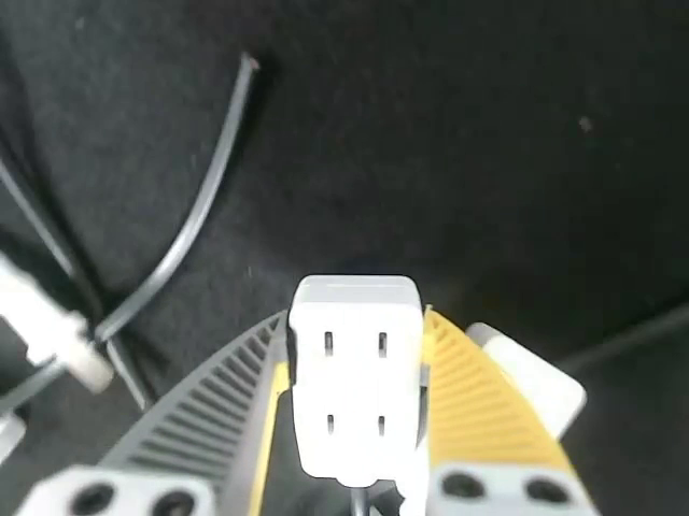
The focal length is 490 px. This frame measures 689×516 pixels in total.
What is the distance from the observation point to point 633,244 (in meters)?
0.129

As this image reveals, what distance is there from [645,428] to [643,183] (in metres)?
0.083

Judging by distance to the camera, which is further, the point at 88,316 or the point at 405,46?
the point at 88,316

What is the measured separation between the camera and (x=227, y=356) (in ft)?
0.346

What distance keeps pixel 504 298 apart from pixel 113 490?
10.5cm

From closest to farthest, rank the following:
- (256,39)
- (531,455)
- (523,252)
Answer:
(531,455), (256,39), (523,252)

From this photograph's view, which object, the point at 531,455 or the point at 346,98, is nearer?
the point at 531,455

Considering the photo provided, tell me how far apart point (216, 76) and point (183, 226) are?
3.9cm

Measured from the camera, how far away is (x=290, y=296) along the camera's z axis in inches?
5.44

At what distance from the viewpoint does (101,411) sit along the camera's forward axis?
0.515 feet

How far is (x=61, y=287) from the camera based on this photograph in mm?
138

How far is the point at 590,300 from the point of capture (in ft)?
0.447

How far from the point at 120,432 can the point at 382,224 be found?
0.111 m

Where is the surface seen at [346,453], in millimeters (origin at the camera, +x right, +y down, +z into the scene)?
(3, 51, 125)

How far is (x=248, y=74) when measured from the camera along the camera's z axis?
0.358 feet

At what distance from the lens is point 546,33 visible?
0.108 meters

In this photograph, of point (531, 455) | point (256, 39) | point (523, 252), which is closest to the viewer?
point (531, 455)

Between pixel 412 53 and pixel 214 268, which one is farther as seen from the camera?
pixel 214 268

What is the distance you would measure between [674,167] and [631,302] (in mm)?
38

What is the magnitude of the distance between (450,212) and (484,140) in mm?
20

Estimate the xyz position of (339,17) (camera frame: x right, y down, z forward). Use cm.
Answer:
(0.1, -5.1, 10.8)

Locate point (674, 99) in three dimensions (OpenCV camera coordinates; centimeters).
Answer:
(7.9, -3.5, 11.3)

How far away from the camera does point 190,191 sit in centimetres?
12.5
